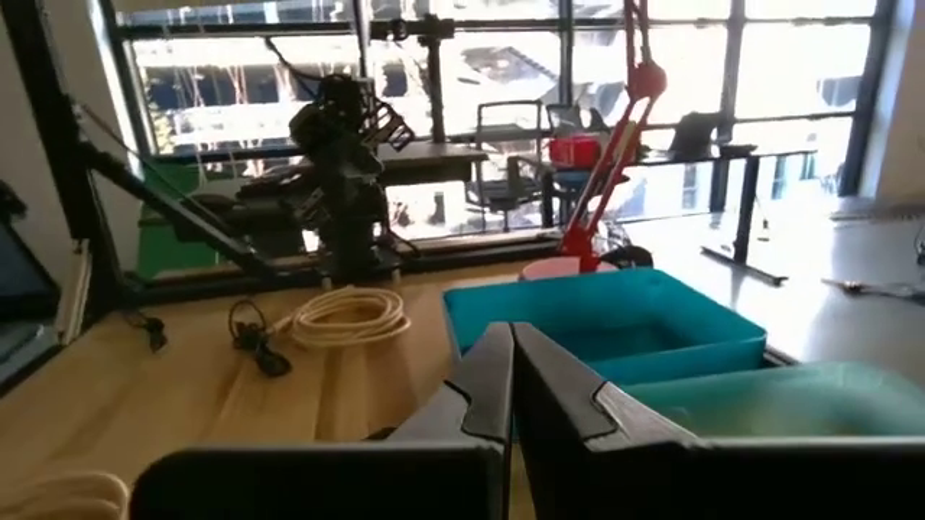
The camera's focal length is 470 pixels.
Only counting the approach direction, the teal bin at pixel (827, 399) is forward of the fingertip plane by 181 mm.
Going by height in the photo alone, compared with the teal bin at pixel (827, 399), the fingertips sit higher.
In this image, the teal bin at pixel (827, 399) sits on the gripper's right.
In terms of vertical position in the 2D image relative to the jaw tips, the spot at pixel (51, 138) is further up.
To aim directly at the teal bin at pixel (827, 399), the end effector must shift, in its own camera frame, down.
